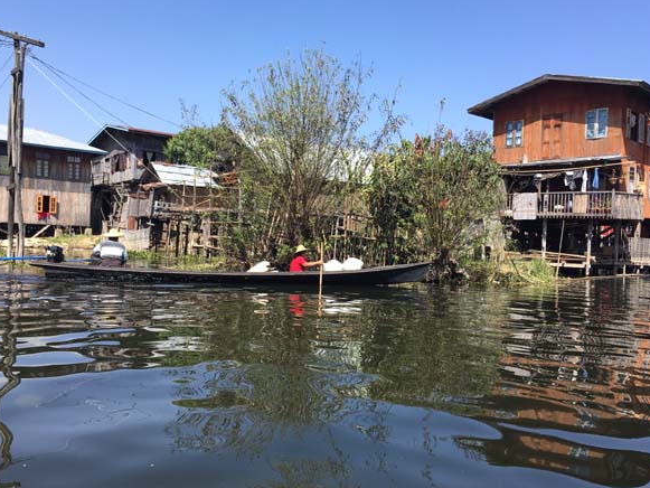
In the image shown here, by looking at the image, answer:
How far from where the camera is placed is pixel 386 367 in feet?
17.2

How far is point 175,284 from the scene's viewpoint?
13.7m

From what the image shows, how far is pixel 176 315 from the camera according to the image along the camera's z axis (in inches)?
334

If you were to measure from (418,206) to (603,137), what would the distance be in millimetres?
12457

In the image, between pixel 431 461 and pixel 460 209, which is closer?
pixel 431 461

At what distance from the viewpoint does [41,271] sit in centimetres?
1829

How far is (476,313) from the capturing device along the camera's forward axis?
983 centimetres

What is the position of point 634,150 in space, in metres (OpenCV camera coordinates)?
(13.85, -4.18, 24.54)

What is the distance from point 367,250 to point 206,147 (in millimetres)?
6288

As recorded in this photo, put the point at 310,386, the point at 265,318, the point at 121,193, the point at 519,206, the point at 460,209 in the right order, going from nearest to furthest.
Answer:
1. the point at 310,386
2. the point at 265,318
3. the point at 460,209
4. the point at 519,206
5. the point at 121,193

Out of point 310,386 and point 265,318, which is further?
point 265,318

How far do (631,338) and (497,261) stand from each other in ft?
36.2

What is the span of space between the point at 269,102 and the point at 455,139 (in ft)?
19.3

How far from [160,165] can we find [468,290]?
20.5 meters

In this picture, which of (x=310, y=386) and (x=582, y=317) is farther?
(x=582, y=317)

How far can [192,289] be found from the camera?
12.9 metres

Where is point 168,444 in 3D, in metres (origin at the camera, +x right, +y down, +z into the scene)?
(-0.92, 1.19, 3.22)

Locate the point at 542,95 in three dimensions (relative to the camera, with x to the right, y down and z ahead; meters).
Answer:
(10.31, -7.04, 26.04)

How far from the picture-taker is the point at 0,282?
1334 centimetres

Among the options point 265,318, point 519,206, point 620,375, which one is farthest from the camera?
point 519,206

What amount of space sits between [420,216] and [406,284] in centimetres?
213

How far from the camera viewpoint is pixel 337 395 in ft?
14.0

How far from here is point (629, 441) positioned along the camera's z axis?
3524mm
